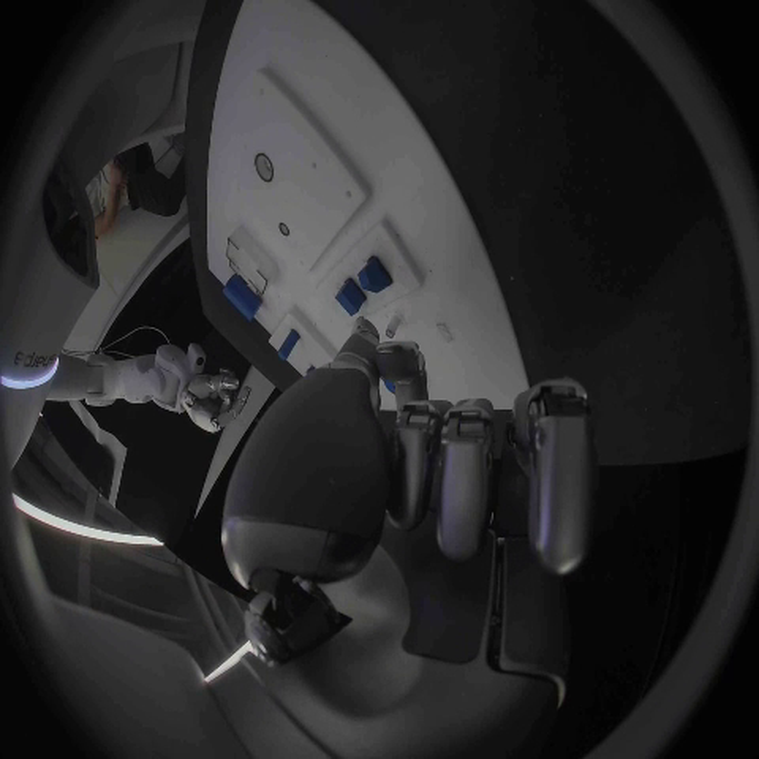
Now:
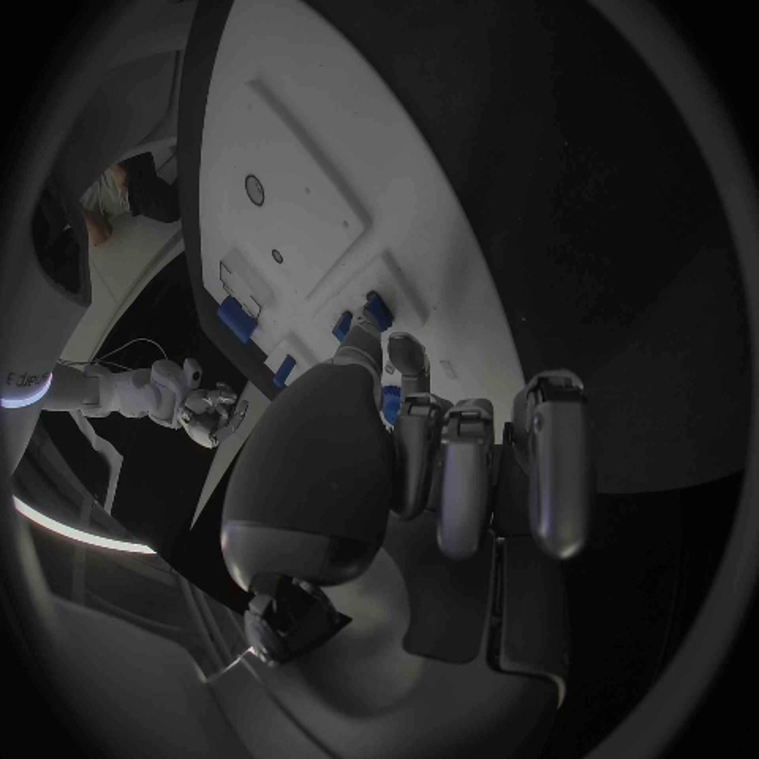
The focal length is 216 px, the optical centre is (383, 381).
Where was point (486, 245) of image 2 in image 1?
[474, 210]
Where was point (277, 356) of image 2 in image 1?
[281, 333]
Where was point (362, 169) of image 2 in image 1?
[364, 147]
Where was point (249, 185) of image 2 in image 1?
[258, 163]
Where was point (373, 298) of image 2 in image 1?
[373, 261]
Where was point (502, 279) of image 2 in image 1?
[490, 241]
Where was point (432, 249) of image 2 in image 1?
[426, 215]
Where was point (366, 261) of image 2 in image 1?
[367, 230]
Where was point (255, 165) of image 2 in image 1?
[264, 145]
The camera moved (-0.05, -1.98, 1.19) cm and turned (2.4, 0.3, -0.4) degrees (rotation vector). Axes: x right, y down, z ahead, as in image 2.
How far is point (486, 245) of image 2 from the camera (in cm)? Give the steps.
Same point in image 1: (474, 210)
Lens distortion: too large to triangulate
Depth ≈ 10.5 cm
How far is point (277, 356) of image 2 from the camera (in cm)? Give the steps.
Same point in image 1: (281, 333)
Lens distortion: too large to triangulate
Depth ≈ 31.4 cm
